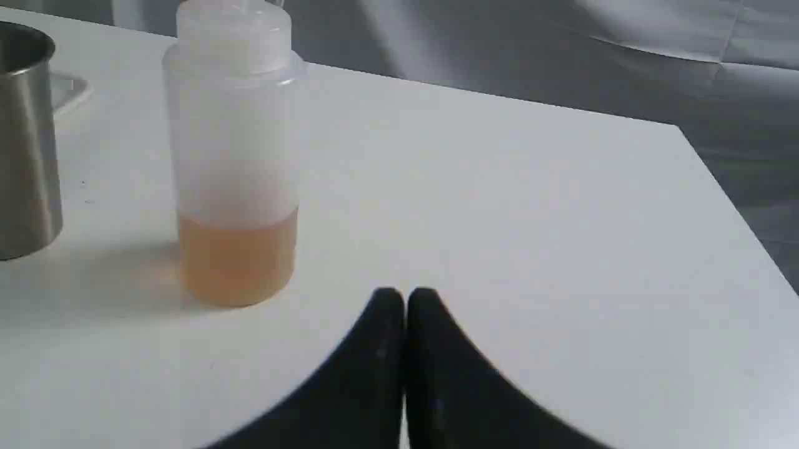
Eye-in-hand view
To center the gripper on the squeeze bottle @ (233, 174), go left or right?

left

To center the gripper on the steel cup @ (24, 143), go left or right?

left

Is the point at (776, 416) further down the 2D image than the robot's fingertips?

yes

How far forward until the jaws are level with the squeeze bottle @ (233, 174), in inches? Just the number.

7.0

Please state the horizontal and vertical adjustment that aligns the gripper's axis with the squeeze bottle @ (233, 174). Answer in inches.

left by 3.6, then down by 0.8

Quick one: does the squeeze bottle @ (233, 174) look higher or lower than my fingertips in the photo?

higher

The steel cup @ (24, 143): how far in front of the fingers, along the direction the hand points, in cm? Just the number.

20.1

